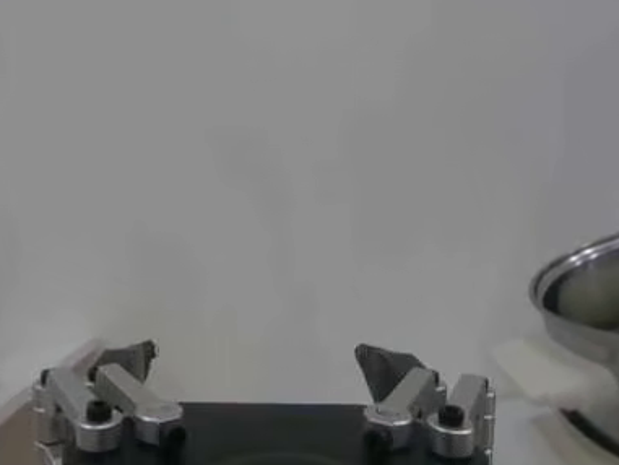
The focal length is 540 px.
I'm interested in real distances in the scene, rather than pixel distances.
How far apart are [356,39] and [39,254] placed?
51.6 centimetres

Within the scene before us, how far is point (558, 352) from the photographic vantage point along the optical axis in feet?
1.12

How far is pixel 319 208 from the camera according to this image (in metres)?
0.68

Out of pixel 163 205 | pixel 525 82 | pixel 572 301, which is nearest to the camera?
pixel 572 301

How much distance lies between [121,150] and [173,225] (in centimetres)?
12.3

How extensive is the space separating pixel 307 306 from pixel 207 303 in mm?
134

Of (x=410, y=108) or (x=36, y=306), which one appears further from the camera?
(x=36, y=306)

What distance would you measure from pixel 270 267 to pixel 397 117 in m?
0.24

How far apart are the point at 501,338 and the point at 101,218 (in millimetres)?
536

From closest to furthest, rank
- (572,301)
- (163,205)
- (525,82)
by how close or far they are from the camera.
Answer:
1. (572,301)
2. (525,82)
3. (163,205)

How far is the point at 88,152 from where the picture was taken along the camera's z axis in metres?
0.70

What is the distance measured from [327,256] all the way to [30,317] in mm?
436

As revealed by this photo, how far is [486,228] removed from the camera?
2.190 feet

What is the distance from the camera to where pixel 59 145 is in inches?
27.49

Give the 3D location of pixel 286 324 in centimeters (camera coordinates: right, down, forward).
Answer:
(-3.2, 12.0, 70.3)

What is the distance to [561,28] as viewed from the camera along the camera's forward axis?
62.9 centimetres

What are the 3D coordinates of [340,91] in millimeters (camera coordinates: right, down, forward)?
(36, -172, 662)

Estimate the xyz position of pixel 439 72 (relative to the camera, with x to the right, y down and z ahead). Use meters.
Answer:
(0.150, -0.188, 0.648)

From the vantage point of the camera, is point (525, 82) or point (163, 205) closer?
point (525, 82)

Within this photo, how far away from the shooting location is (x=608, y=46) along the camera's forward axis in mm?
626

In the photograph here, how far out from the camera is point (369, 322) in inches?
27.34

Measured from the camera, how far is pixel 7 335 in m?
0.73

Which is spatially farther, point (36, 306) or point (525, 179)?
point (36, 306)
